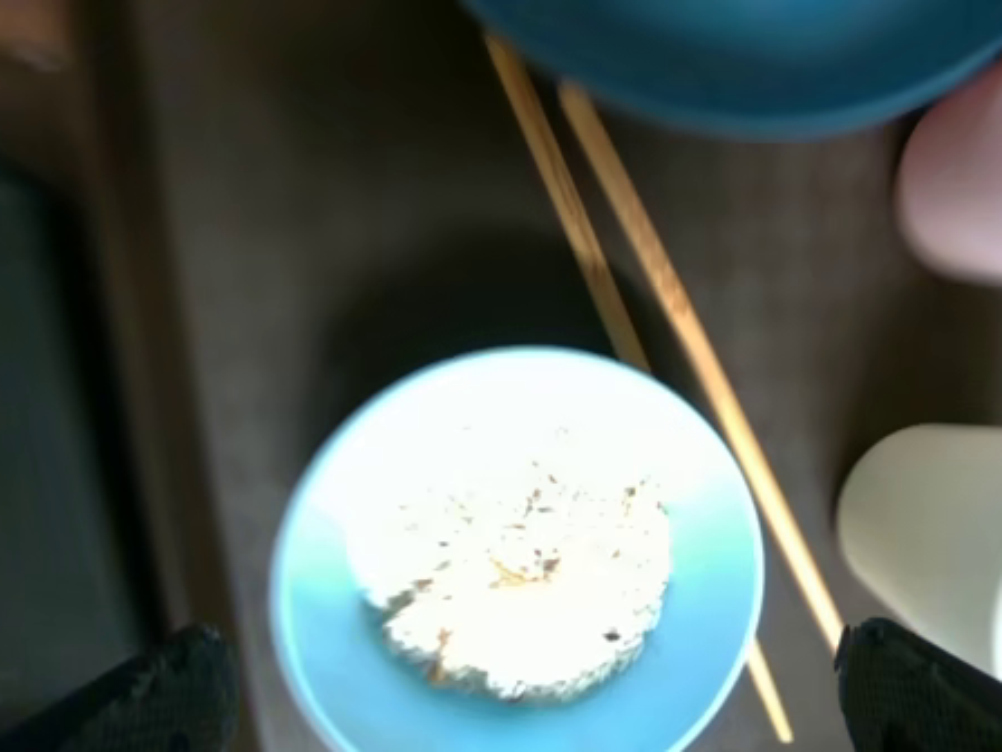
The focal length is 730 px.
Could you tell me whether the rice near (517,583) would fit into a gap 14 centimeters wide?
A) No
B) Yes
B)
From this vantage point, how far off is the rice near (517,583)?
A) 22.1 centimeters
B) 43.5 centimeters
A)
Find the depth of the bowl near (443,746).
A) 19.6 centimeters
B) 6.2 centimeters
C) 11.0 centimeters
A)
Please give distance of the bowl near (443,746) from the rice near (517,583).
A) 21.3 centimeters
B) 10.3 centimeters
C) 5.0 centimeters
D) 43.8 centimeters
C)
